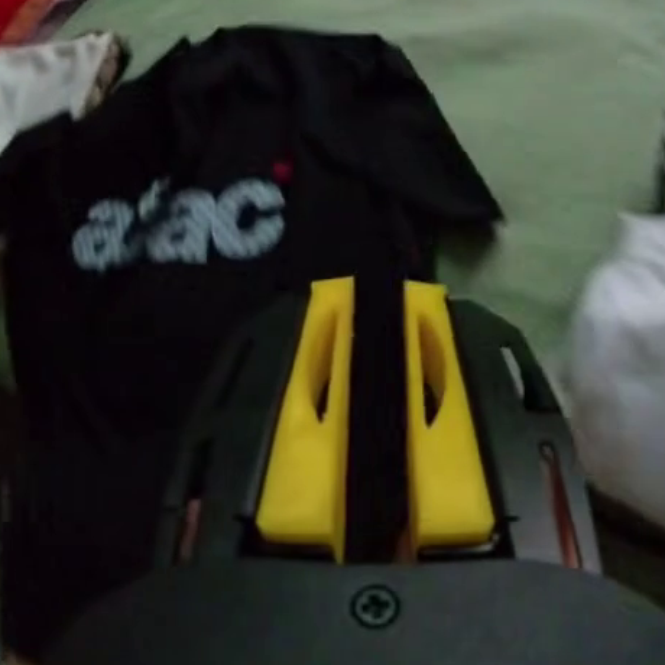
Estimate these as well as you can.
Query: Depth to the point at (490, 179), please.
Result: It's 0.372 m away.
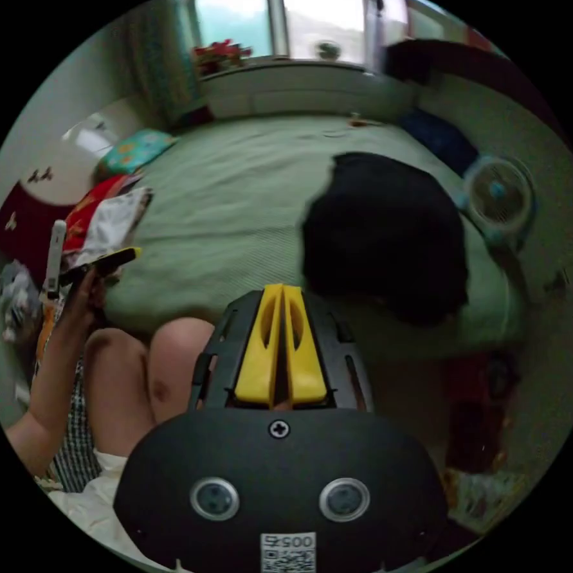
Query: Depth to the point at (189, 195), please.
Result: It's 0.554 m away.
